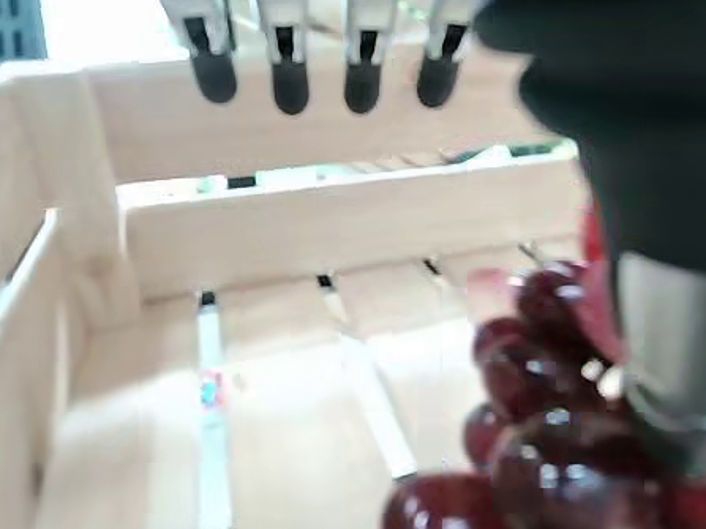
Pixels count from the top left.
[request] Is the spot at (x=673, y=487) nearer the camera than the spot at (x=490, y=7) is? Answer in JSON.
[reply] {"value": false}
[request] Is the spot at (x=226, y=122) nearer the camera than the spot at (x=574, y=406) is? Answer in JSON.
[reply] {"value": false}
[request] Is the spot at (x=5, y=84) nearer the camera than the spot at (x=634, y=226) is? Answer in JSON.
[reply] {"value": false}
